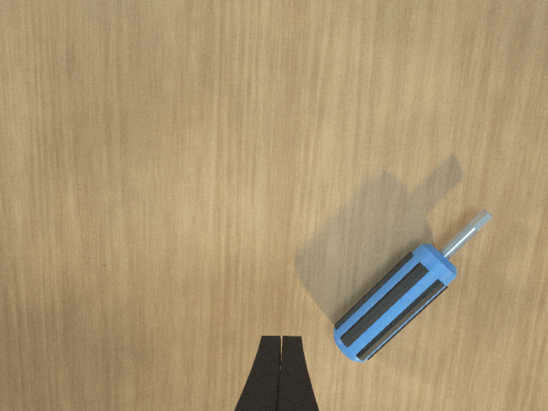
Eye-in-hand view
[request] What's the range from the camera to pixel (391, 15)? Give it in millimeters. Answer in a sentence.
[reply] Measured from the camera, pixel (391, 15) is 199 mm away.
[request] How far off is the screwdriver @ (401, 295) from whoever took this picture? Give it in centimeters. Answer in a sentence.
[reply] The screwdriver @ (401, 295) appears at a camera distance of 20.2 cm.
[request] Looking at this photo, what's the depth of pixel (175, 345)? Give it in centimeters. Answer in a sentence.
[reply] The estimated depth of pixel (175, 345) from the camera is 24.4 cm.
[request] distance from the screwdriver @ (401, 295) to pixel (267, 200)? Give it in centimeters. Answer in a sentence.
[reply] Measured point to point, the screwdriver @ (401, 295) and pixel (267, 200) are 8.5 cm apart.
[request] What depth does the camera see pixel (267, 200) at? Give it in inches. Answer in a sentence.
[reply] Measured from the camera, pixel (267, 200) is 8.7 in away.
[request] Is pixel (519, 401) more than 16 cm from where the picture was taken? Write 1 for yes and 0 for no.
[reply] 1
